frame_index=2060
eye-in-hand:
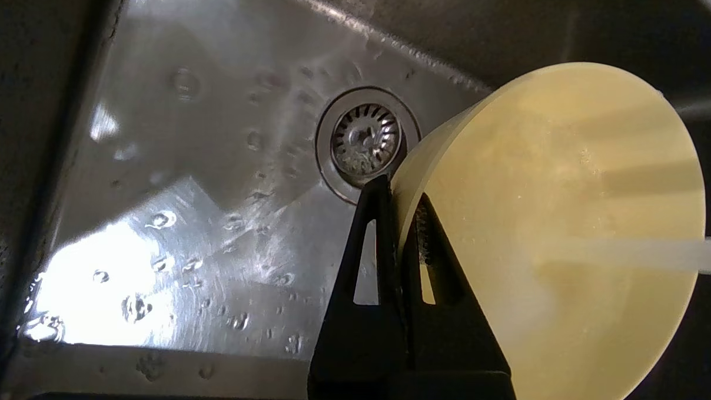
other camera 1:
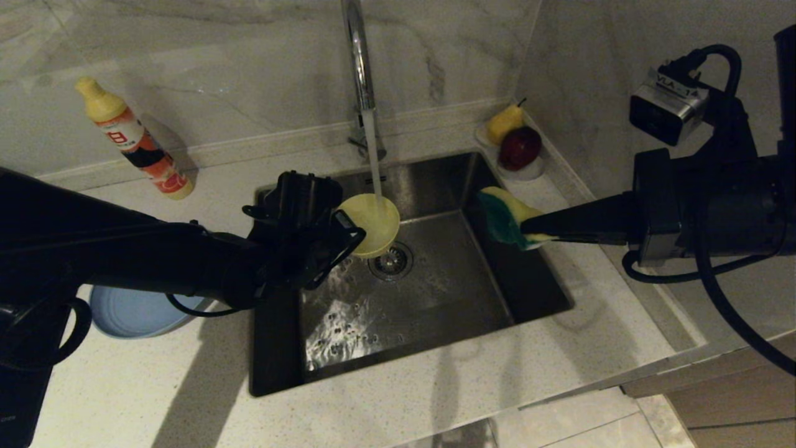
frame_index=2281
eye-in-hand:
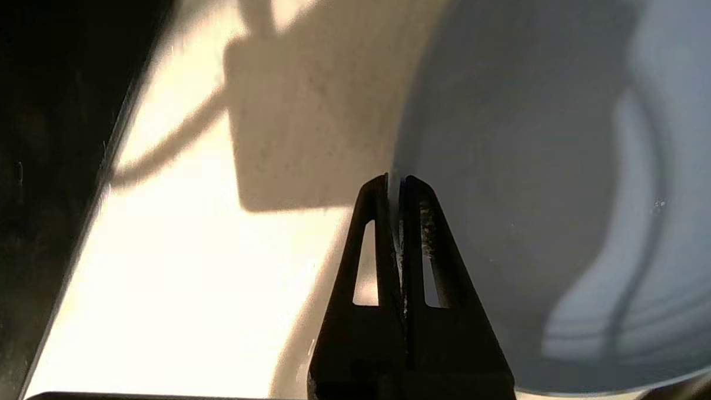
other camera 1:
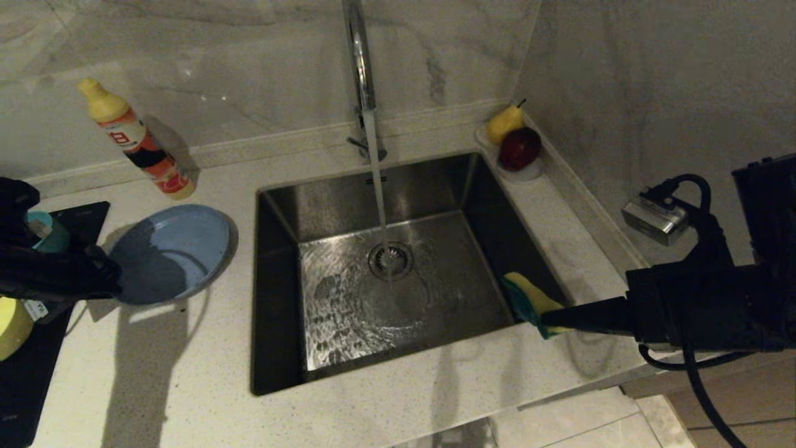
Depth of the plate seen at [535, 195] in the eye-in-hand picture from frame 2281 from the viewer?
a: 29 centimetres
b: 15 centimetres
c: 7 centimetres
b: 15 centimetres
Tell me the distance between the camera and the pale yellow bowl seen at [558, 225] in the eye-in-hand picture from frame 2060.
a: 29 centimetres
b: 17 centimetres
b: 17 centimetres
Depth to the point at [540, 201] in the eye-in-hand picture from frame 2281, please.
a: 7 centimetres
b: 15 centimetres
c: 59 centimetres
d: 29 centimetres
b: 15 centimetres
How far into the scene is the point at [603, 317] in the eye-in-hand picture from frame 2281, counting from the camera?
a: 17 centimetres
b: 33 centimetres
a: 17 centimetres
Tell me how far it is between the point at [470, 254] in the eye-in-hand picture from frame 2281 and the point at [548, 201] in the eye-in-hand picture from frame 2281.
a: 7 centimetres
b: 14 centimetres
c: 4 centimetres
c: 4 centimetres
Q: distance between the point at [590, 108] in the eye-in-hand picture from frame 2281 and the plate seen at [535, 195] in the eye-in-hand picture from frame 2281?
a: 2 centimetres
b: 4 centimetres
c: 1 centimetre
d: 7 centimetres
b: 4 centimetres
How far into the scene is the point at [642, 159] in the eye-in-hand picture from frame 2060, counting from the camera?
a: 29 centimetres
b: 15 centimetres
b: 15 centimetres
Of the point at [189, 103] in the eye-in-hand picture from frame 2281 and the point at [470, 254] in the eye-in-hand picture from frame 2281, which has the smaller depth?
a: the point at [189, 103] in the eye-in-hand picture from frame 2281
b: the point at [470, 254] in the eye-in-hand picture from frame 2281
a: the point at [189, 103] in the eye-in-hand picture from frame 2281
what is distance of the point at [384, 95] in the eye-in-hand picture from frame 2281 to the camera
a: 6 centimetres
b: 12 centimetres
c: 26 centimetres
b: 12 centimetres
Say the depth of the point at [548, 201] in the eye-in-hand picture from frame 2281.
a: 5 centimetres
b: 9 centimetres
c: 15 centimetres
c: 15 centimetres
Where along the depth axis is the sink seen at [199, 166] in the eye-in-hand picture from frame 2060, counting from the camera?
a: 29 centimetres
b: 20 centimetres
a: 29 centimetres
